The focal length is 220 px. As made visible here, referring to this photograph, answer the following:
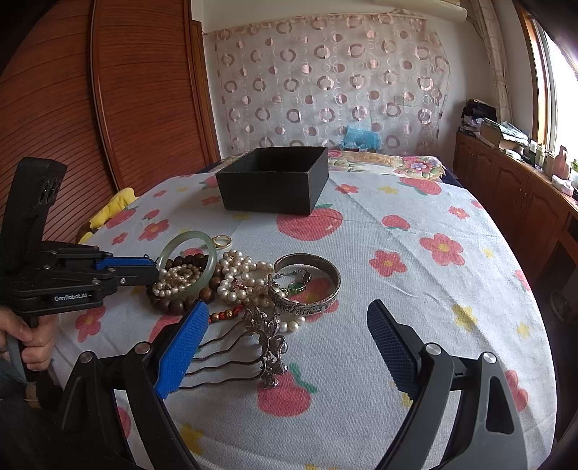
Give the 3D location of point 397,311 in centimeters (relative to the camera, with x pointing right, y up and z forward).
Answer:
(8.4, -5.2, 15.1)

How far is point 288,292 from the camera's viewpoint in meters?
0.17

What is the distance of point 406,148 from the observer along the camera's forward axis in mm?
1747

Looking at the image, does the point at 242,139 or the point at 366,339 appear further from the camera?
the point at 242,139

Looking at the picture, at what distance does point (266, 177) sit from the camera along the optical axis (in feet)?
0.83

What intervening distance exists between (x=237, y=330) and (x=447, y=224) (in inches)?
10.55

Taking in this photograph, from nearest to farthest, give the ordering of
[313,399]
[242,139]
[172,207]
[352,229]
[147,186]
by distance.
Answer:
[313,399]
[352,229]
[172,207]
[147,186]
[242,139]

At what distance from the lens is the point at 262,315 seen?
149 mm

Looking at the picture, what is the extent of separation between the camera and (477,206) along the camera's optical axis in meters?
0.26

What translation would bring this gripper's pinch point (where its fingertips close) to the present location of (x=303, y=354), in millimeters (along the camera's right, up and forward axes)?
(10, -37, 7)

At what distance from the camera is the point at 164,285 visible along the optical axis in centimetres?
17.9

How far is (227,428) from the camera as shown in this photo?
96mm

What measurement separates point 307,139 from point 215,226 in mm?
2023

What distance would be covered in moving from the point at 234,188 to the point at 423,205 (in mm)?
262

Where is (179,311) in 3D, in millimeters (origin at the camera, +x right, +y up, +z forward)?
(-91, -57, 166)

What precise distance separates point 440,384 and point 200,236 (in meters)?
0.21

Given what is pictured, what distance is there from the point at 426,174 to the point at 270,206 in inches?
45.98

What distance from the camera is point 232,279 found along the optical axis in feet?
0.61

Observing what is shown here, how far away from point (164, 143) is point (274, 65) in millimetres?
1405

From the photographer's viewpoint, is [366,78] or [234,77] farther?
[234,77]

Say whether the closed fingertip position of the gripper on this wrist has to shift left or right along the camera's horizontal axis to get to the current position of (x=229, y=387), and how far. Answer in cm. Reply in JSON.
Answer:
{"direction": "left", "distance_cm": 3.9}

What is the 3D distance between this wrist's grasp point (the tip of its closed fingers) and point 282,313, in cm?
3.3

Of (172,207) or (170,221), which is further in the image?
(172,207)

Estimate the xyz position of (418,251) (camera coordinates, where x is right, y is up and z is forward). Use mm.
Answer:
(134, -8, 201)

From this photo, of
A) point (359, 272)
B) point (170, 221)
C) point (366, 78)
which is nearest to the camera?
point (359, 272)

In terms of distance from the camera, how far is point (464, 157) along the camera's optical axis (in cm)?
140.7

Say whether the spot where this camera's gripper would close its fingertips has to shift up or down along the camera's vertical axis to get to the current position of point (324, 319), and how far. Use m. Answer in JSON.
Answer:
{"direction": "down", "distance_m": 0.019}
